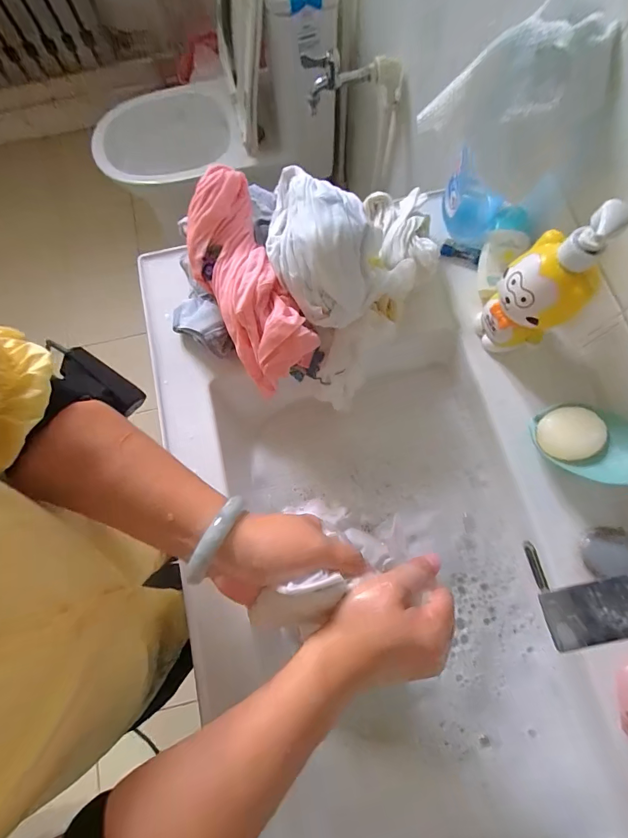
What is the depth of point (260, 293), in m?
0.376
